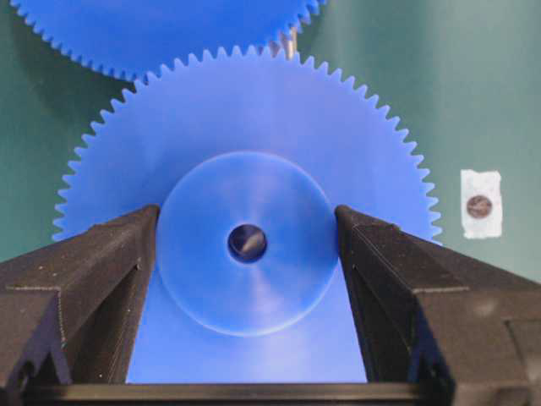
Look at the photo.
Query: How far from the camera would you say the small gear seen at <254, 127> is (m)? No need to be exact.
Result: 0.16 metres.
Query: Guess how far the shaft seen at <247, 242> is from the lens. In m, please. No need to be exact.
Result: 0.16 metres.
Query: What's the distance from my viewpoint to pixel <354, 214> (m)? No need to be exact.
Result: 0.15 metres.
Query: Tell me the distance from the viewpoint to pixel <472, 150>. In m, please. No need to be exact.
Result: 0.24 metres.
